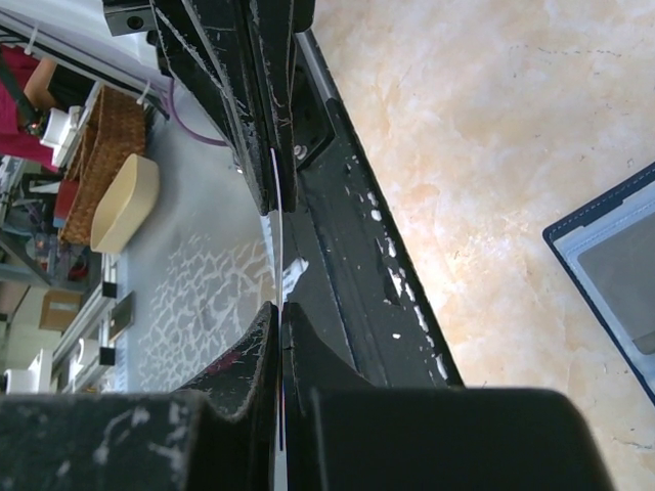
The distance between the lens and pixel (125, 49) is 0.581m.
Along the camera's viewing axis, pixel (431, 128) is 0.329m out.
Of pixel (558, 141) and pixel (194, 196), the one nearer the lens is pixel (558, 141).
Out of pixel (496, 90) and pixel (527, 284), the one further from the camera is pixel (496, 90).
